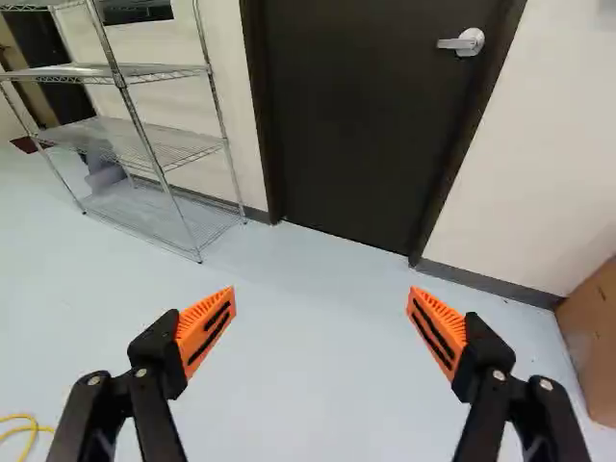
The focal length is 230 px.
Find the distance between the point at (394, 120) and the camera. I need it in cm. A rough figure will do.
100

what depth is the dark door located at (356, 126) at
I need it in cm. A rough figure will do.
107

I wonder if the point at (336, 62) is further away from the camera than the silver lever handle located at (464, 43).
Yes.

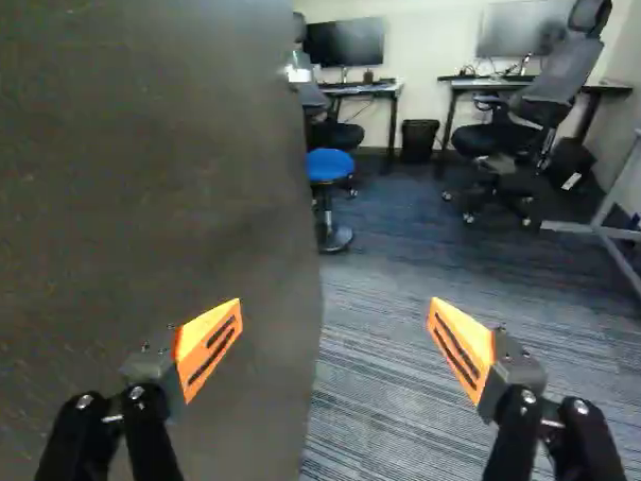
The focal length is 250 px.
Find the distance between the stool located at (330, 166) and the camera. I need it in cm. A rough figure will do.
136

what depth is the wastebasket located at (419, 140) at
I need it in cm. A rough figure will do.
263

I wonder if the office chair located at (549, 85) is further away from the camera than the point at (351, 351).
Yes.

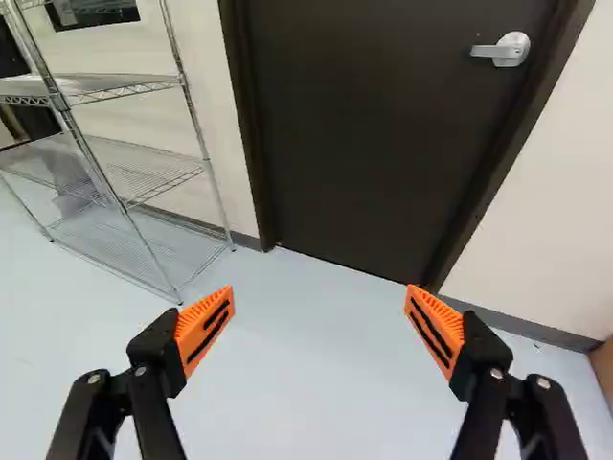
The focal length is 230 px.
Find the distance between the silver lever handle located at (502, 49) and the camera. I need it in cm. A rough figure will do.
59

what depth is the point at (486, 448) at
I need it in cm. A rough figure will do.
8

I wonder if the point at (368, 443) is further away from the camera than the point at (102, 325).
No.

